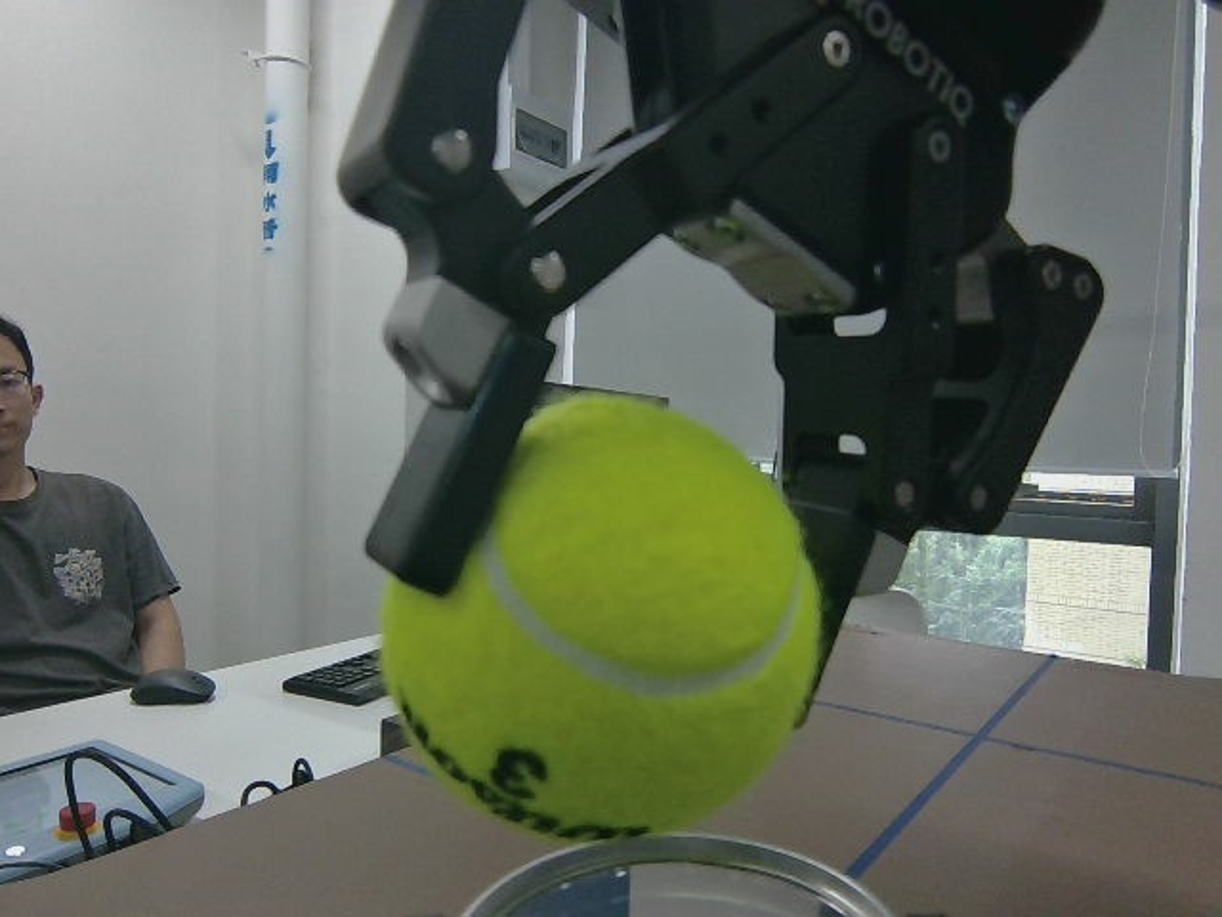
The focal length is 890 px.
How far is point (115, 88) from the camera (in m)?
2.391
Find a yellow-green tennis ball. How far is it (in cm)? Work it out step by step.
Pixel: (608, 677)
Opposite edges: (471, 800), (755, 469)
Apparent size = √((755 - 471)² + (800 - 469)²) = 436 px
True size ≈ 6.5 cm
Distance = focal length × true size / apparent size = 890 × 6.5 / 436 = 13.3 cm
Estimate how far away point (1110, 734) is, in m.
0.869
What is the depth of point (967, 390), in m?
0.182
